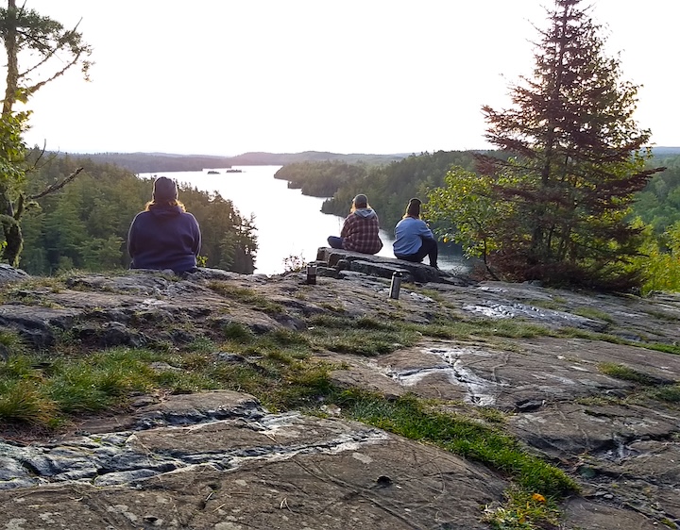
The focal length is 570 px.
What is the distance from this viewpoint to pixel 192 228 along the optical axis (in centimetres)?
783

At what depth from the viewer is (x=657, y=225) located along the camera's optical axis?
6488 centimetres

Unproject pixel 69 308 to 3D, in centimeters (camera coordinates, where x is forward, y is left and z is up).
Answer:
(491, 233, -38)

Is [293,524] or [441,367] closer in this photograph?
[293,524]

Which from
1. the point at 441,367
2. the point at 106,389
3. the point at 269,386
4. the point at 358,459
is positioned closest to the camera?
the point at 358,459

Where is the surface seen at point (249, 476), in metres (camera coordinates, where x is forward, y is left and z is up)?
(2.50, 0.40, -0.93)

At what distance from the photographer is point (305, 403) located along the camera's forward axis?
3820mm

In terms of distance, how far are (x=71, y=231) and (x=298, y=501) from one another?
198 ft

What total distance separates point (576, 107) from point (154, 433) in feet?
38.1

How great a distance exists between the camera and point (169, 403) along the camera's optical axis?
3.32 m

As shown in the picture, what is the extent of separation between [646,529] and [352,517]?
143 centimetres

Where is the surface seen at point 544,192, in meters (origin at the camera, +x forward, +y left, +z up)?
(12.14, -4.36, 1.54)

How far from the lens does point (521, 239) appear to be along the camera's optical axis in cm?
1288

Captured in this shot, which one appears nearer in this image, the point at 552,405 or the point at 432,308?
the point at 552,405

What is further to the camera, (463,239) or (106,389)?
(463,239)

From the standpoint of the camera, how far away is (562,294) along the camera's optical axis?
10.6 m

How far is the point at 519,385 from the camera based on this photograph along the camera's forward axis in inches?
176

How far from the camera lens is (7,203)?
16.8m

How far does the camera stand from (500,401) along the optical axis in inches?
162

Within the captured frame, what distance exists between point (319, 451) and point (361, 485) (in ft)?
1.16

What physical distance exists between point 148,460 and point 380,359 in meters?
2.74

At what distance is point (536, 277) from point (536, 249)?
66cm

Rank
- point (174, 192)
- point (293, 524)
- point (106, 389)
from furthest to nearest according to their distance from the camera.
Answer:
point (174, 192) > point (106, 389) > point (293, 524)
